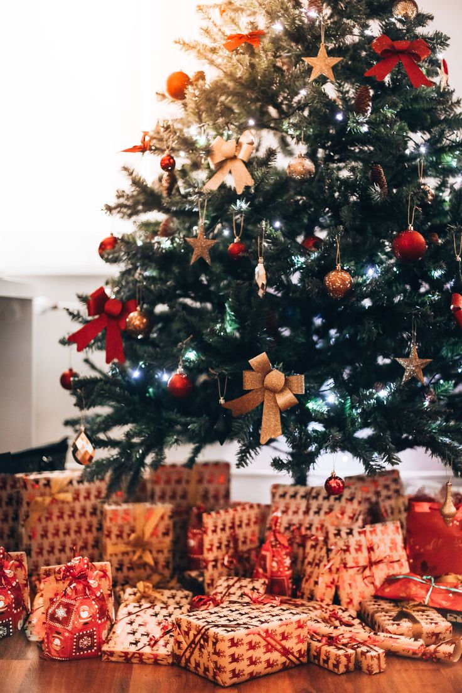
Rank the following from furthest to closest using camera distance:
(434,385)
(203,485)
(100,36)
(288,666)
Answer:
(100,36) → (203,485) → (434,385) → (288,666)

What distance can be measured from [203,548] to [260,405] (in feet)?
1.33

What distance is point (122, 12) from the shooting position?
2096 mm

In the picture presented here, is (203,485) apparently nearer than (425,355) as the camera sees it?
No

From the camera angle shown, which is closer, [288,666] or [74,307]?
[288,666]

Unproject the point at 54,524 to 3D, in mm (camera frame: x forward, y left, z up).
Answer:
(1593, 428, -433)

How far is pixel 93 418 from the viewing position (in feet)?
5.32

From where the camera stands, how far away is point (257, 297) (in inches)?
52.2

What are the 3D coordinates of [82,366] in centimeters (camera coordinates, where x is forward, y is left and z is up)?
(228, 52, -7)

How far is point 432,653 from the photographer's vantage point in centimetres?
125

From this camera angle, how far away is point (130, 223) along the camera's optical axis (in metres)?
2.23

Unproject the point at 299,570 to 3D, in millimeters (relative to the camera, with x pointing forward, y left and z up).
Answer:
(1522, -158, -521)

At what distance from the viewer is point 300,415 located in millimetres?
1391

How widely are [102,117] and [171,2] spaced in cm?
42

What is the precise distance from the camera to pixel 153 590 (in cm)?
151

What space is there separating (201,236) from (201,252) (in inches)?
1.2

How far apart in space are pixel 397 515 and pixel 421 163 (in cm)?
82

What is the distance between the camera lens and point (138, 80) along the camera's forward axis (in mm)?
2117

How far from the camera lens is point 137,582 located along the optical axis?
1.60 metres

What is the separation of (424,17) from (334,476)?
100 centimetres

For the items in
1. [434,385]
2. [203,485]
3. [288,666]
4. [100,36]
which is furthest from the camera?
[100,36]

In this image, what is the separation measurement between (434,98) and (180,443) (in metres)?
0.92
